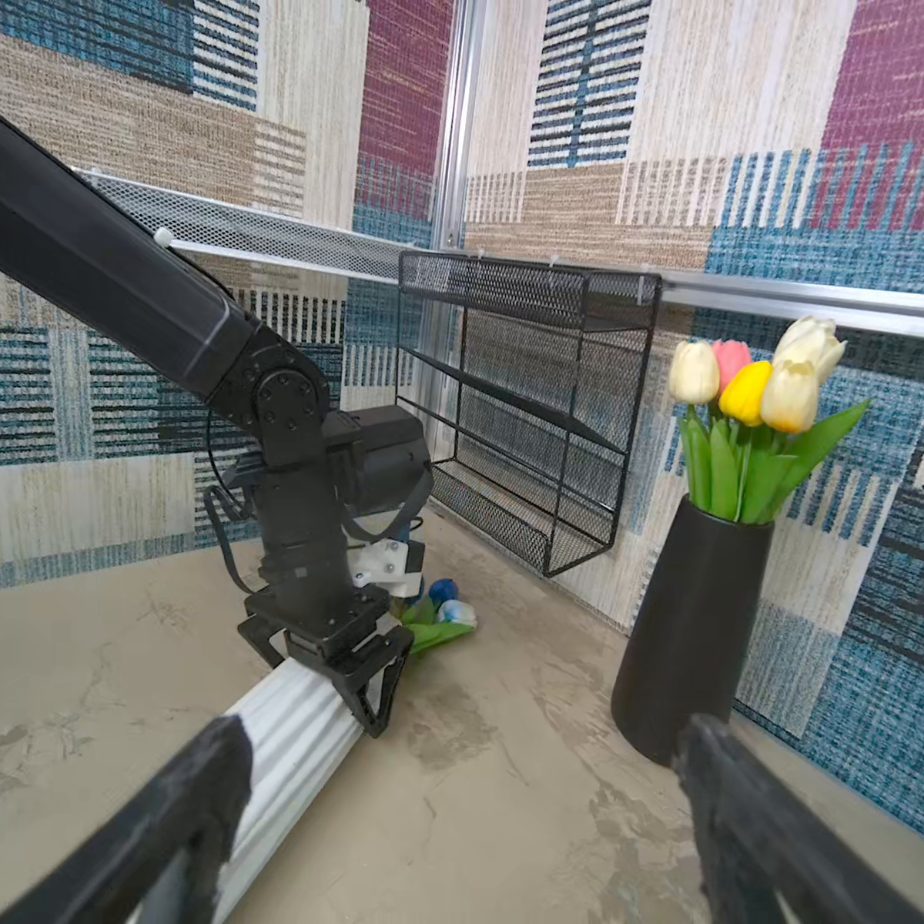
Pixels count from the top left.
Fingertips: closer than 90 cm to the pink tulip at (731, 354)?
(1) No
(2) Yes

(2) Yes

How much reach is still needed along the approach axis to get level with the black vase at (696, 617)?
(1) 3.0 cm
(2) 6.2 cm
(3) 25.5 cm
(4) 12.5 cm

(3) 25.5 cm

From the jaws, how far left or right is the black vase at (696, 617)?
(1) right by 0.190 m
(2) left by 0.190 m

(1) right by 0.190 m

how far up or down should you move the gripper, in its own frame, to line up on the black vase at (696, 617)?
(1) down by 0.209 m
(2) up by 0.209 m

(1) down by 0.209 m

